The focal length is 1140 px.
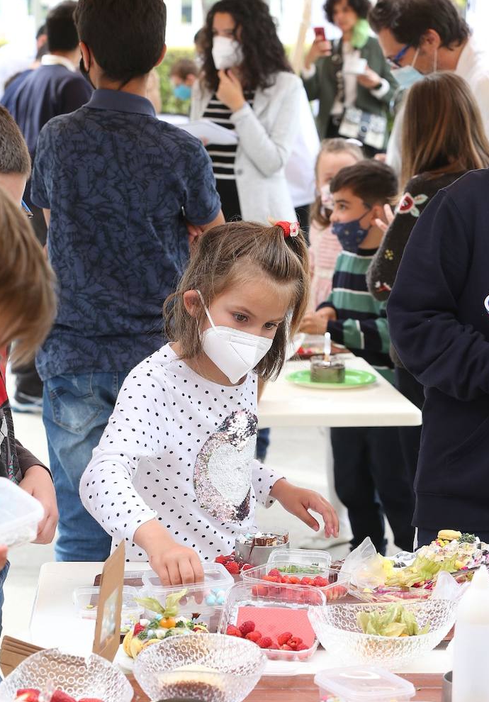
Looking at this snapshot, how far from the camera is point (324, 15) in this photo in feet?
24.4

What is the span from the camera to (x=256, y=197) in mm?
5158

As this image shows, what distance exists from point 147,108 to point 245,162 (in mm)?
1778

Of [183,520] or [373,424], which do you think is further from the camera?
[373,424]

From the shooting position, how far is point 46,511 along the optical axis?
6.78 ft

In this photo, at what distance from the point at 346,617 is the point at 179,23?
27.0 m

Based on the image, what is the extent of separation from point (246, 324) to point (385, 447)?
2009 mm

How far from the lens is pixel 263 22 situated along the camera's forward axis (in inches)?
200

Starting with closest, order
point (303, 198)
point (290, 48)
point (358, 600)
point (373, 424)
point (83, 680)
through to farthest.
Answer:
1. point (83, 680)
2. point (358, 600)
3. point (373, 424)
4. point (303, 198)
5. point (290, 48)

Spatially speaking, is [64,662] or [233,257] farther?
[233,257]

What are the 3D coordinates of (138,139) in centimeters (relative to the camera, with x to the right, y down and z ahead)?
(-31, -61, 331)

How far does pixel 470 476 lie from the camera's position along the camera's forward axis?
8.10 ft

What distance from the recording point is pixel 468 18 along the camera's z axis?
6.28 metres

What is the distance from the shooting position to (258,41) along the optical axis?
16.7 ft

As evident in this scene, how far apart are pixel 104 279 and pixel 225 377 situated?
0.90 metres

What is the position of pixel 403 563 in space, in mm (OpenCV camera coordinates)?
(309, 413, 2200)

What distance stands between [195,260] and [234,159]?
8.68 ft

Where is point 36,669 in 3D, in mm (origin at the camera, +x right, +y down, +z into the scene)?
(-294, 450, 1581)

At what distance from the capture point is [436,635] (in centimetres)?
185

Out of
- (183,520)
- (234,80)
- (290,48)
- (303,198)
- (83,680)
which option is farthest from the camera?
(290,48)

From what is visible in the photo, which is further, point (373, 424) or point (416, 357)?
point (373, 424)

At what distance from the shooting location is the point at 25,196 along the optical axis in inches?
160

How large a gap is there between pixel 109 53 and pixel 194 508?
1477 mm
